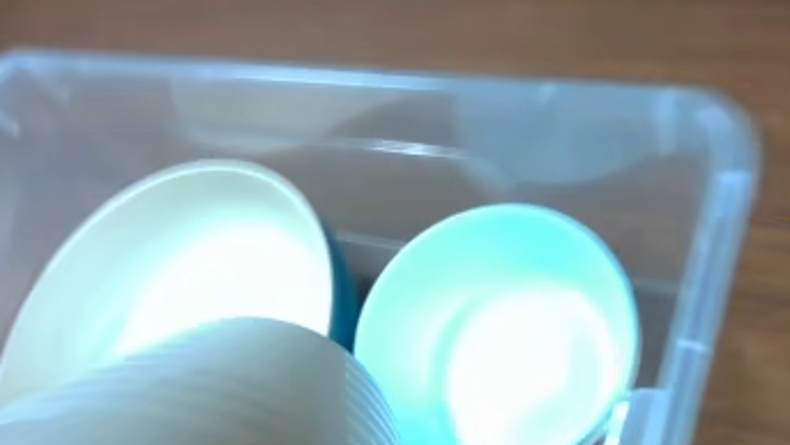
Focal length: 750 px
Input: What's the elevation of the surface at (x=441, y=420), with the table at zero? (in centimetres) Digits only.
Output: 3
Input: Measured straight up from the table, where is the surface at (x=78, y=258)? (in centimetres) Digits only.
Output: 7
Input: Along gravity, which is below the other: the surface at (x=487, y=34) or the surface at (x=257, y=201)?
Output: surface at (x=487, y=34)
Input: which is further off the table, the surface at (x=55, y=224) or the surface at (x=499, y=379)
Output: surface at (x=55, y=224)
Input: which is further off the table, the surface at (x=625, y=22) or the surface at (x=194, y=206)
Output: surface at (x=194, y=206)
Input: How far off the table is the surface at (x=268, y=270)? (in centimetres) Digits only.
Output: 4
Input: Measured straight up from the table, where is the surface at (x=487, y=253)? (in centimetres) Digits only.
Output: 5
